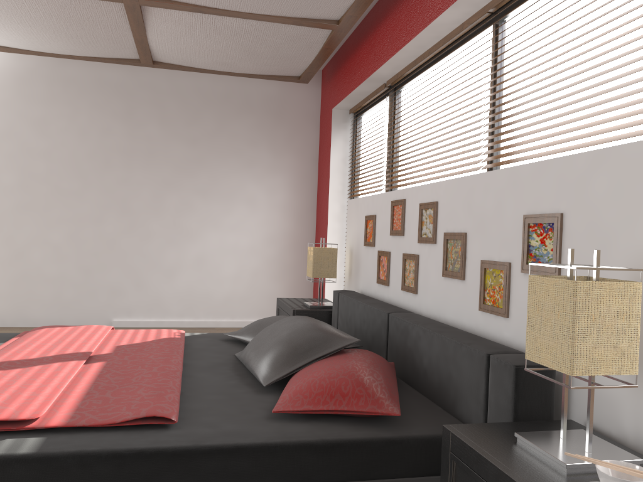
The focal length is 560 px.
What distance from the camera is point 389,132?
409 cm

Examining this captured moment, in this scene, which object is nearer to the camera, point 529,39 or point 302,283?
point 529,39

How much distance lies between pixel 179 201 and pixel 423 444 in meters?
4.08

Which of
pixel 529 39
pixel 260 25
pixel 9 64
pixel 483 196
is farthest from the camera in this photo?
pixel 9 64

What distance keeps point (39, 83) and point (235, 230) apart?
2189mm

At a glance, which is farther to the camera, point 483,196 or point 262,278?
point 262,278

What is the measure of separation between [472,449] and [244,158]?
445 cm

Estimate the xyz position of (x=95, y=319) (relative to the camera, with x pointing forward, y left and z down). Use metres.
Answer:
(5.15, 2.09, 0.72)

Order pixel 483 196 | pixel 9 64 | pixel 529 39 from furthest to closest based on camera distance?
1. pixel 9 64
2. pixel 529 39
3. pixel 483 196

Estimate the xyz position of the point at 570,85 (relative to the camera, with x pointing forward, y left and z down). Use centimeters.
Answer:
(214, -96, -60)

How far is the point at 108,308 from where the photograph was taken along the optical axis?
5.18m

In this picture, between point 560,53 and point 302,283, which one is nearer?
point 560,53

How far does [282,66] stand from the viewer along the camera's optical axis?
15.5 feet

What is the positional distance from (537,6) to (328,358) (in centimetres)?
180

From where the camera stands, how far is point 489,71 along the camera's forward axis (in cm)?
286

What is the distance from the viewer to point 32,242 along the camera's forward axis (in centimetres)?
502

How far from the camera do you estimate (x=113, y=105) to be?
203 inches

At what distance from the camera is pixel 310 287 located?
18.4ft

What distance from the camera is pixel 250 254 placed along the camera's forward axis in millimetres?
5470

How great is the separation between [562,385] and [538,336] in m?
0.13

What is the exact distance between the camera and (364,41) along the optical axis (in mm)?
4214

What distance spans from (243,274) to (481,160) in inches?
122

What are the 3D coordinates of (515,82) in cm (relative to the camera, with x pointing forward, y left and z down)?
(263, -91, -75)
